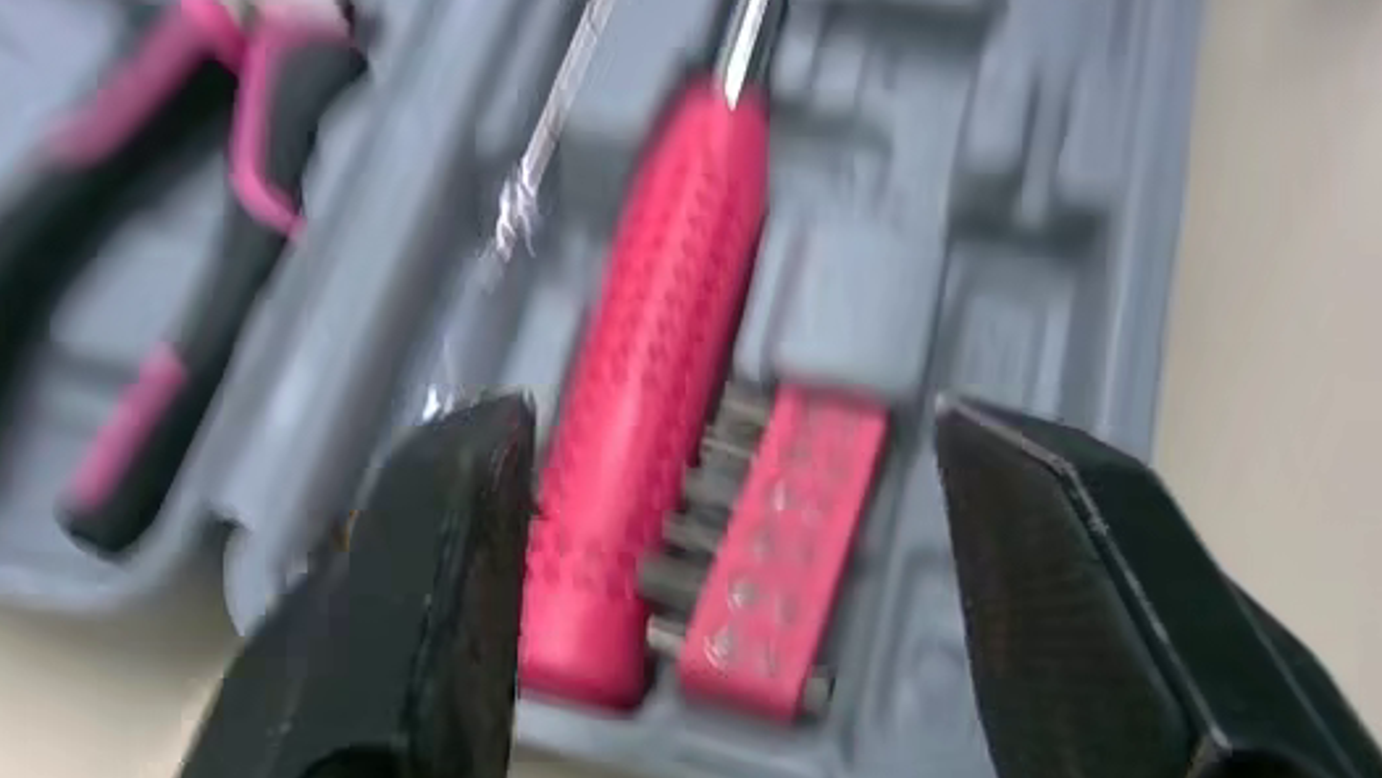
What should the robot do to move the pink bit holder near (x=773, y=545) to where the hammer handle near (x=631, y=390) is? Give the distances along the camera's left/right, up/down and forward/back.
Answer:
Left 2.1 centimetres, up 2.3 centimetres and forward 1.4 centimetres.
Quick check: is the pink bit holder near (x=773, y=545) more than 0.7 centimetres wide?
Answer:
Yes.
